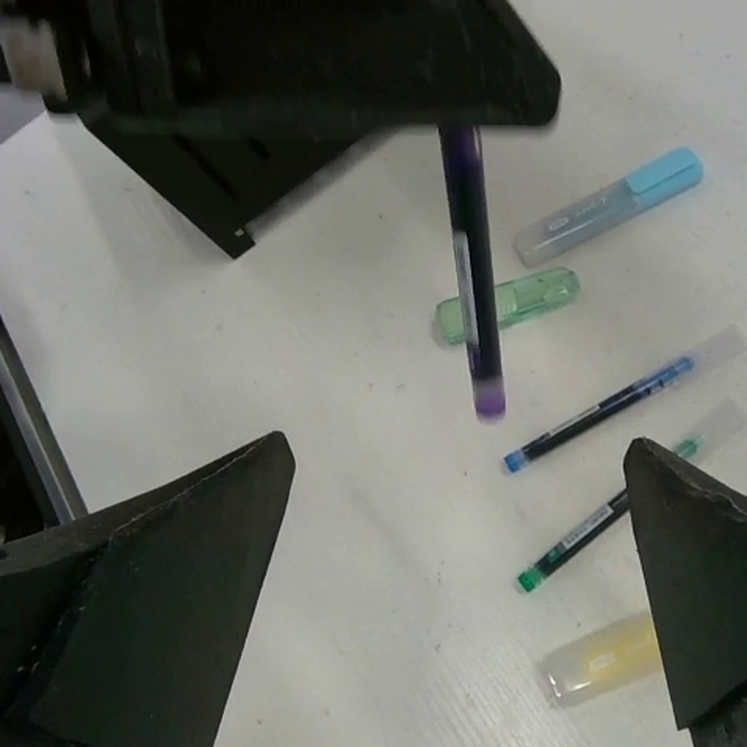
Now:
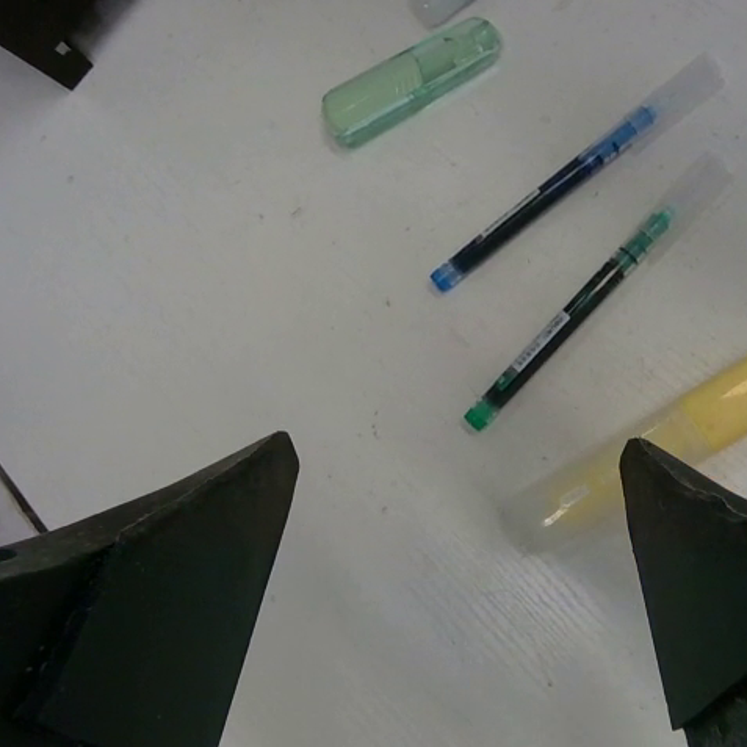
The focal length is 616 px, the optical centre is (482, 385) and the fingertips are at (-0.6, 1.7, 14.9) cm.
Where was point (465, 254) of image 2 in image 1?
[534, 446]
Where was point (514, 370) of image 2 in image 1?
[563, 546]
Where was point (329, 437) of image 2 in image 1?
[399, 577]
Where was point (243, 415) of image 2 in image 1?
[329, 546]
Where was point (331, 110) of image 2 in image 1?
[442, 315]
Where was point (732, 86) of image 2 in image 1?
out of view
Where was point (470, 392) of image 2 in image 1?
[524, 558]
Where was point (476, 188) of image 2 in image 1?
[549, 394]
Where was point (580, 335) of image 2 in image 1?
[617, 527]
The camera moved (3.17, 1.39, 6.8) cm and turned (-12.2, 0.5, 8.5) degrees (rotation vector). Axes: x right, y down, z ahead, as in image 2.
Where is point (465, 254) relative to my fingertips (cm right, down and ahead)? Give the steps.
In image 1: (534, 446)
Lens distortion: small
Corrected for the turn = (534, 446) rotated by (12.2, -0.5, -8.5) degrees = (527, 307)
Shift in x = 527 - 465 = 62 px
Pixels from centre = 527 - 482 = 45 px
Depth = (focal length * move right - pixels from centre * move ahead) / shift = (616 * 3.17 - 45 * 6.8) / 62 = (1952.72 - 306) / 62 = 1646.72 / 62 = 26.6 cm
Right of the camera = (x - centre x) * depth / focal length = (465 - 482) * 26.6 / 616 = -0.7 cm
Down from the camera = (y - centre y) * depth / focal length = (254 - 385) * 26.6 / 616 = -5.7 cm
From the fingertips = (right, down, depth) - fingertips = (-0.7, -5.7, 26.6) - (-0.6, 1.7, 14.9) = (-0.1, -7.4, 11.7) cm
Between the fingers? no
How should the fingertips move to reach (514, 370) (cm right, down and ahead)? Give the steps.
In image 1: (563, 546)
Lens distortion: small
Corrected for the turn = (563, 546) rotated by (12.2, -0.5, -8.5) degrees = (568, 399)
Shift in x = 568 - 514 = 54 px
Pixels from centre = 568 - 482 = 86 px
Depth = (focal length * move right - pixels from centre * move ahead) / shift = (616 * 3.17 - 86 * 6.8) / 54 = (1952.72 - 584.8) / 54 = 1367.92 / 54 = 25.3 cm
Right of the camera = (x - centre x) * depth / focal length = (514 - 482) * 25.3 / 616 = 1.3 cm
Down from the camera = (y - centre y) * depth / focal length = (370 - 385) * 25.3 / 616 = -0.6 cm
From the fingertips = (right, down, depth) - fingertips = (1.3, -0.6, 25.3) - (-0.6, 1.7, 14.9) = (1.9, -2.3, 10.4) cm
Between the fingers? no
